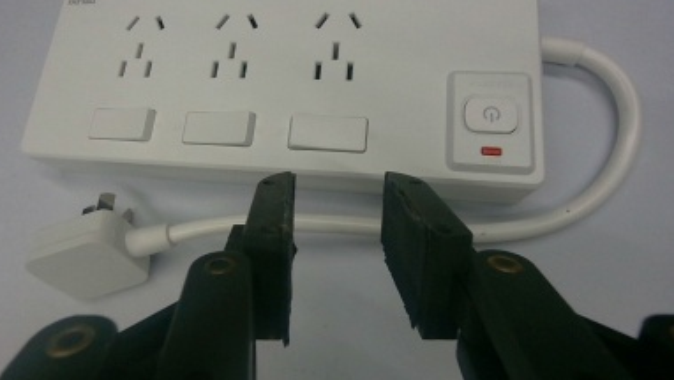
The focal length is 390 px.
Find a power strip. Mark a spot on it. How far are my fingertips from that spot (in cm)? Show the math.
Where the fingertips would meet: pixel (334, 203), depth: about 11.2 cm
Power strip: pixel (284, 76), depth: about 15.4 cm
Forward = object depth - fingertip depth = 15.4 - 11.2 = 4.2 cm
Right of the fingertips: about -1.7 cm
Down from the fingertips: about -4.8 cm
Distance = sqrt(forward^2 + right^2 + down^2) = sqrt(4.2^2 + (-1.7)^2 + (-4.8)^2) = 6.6 cm
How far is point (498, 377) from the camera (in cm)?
6.1
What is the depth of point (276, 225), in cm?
8.0
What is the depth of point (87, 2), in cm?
18.1
